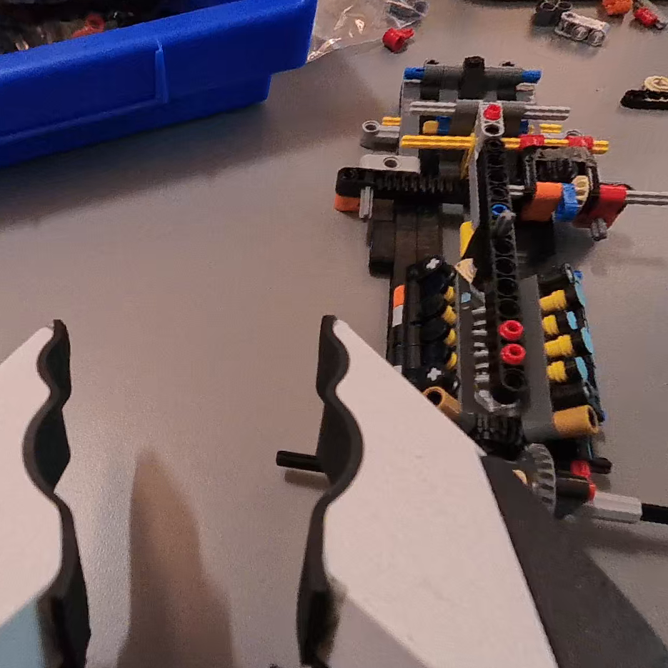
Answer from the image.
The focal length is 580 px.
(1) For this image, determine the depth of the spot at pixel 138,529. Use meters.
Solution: Approx. 0.159 meters
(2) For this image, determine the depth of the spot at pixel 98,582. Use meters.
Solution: Approx. 0.148 meters
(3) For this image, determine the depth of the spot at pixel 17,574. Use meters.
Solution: Approx. 0.062 meters
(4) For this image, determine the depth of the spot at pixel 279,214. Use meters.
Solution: Approx. 0.243 meters
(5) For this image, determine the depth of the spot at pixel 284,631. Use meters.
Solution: Approx. 0.152 meters
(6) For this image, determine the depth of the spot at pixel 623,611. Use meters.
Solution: Approx. 0.075 meters
